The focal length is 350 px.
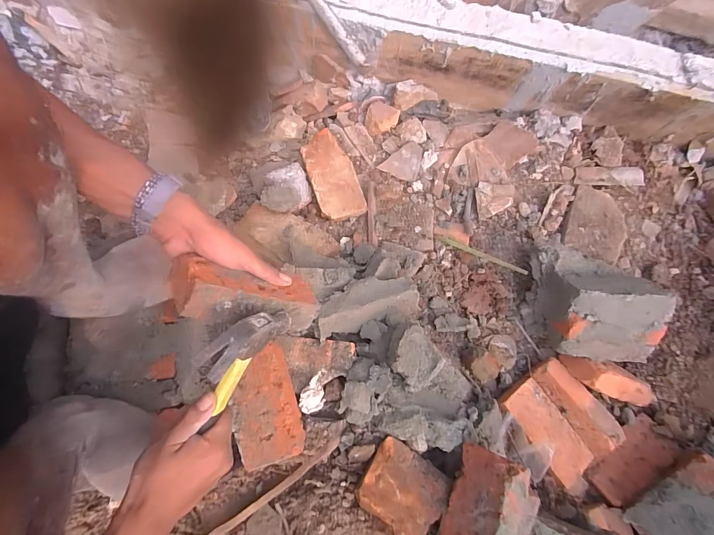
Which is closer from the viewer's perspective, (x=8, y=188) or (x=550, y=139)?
(x=8, y=188)

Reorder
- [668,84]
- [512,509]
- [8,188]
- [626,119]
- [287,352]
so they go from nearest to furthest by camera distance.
[8,188], [512,509], [287,352], [668,84], [626,119]

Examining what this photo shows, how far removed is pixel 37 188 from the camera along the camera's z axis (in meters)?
0.24

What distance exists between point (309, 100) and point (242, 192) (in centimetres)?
24.4

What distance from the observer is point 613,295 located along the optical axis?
21.55 inches

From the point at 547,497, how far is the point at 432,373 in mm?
311

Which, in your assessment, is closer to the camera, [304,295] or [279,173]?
[304,295]

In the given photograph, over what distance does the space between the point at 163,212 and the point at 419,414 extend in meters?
0.40

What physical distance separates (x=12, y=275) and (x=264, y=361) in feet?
0.96

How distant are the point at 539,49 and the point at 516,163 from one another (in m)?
0.21

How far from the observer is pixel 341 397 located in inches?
20.15

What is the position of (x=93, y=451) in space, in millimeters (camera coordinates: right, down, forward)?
(-307, 215, 409)

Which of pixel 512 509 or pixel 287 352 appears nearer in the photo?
pixel 512 509

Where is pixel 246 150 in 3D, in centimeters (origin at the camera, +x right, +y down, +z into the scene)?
(-24.3, -25.8, 77.0)

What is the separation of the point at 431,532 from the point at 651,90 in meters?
0.84

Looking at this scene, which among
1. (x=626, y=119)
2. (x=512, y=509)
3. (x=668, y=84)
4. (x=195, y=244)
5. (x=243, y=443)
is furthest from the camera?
(x=626, y=119)

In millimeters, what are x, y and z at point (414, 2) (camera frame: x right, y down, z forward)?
(111, -513, 677)

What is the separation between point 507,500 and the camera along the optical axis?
15.92 inches

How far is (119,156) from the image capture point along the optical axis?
1.115 ft

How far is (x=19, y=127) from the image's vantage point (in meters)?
0.18

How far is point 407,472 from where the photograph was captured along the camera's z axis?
1.530 ft

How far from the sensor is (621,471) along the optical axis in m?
0.61

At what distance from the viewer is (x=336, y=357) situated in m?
0.53
